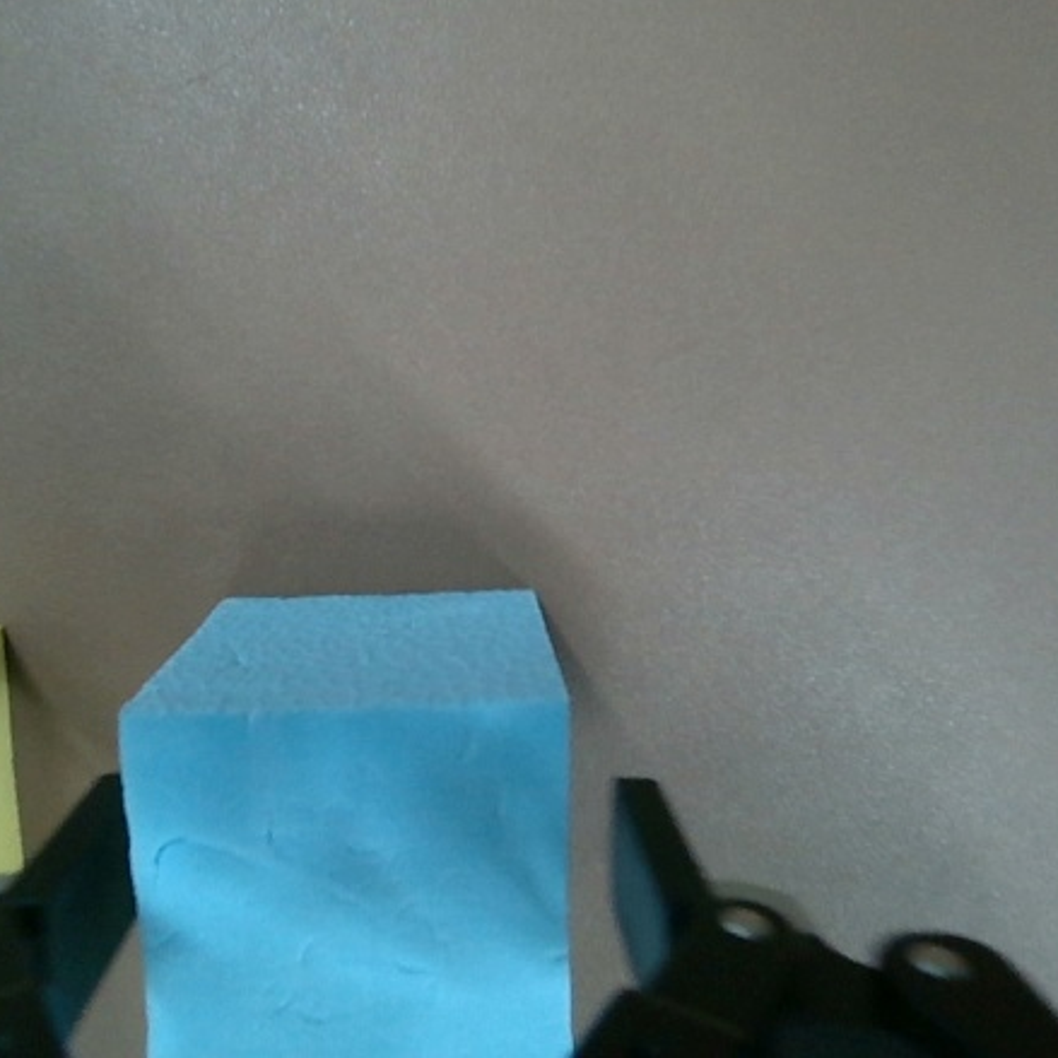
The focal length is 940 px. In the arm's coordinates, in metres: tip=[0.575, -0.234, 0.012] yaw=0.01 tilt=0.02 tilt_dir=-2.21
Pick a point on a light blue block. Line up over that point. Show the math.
Light blue block: at (350, 854)
Where the gripper would land: (378, 842)
Error right in the picture: about 0.000 m
Error up in the picture: about 0.019 m
Picture right, in the arm's axes = (cos(yaw), sin(yaw)) = (cos(0.01), sin(0.01)) = (1.000, 0.010)
Picture up, in the arm's axes = (-sin(yaw), cos(yaw)) = (-0.010, 1.000)
Move = error right * picture right + error up * picture up = 0.000 * (1.000, 0.010) + 0.019 * (-0.010, 1.000) = (0.000, 0.019) m
Goal = tip + move = (0.575, -0.234) + (0.000, 0.019) = (0.575, -0.215) m
Length of the move = sqrt(0.000^2 + 0.019^2) = 0.019 m
Lined up already (within 0.02 m)? 0.019 < 0.02, so yes
